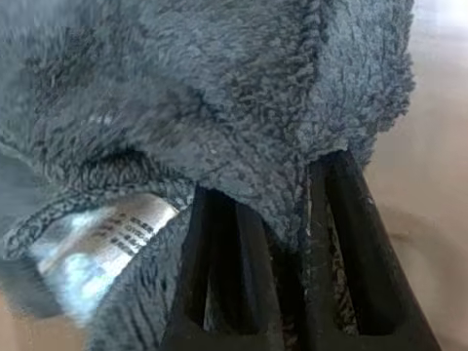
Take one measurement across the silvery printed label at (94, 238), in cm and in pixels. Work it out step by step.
Physical size ≈ 1.5 cm
Edges: (69, 217), (126, 266)
Size in the image = √((126 - 69)² + (266 - 217)²) = 75 px
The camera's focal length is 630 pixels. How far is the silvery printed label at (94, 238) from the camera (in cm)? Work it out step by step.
Depth = focal length × physical size / size in the image = 630 × 1.5 / 75 = 12.6 cm
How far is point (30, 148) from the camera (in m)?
0.12
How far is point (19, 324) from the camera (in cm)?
16.2
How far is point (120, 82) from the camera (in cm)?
11.3
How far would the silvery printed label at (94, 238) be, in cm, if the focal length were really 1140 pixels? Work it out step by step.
Depth = focal length × physical size / size in the image = 1140 × 1.5 / 75 = 22.8 cm
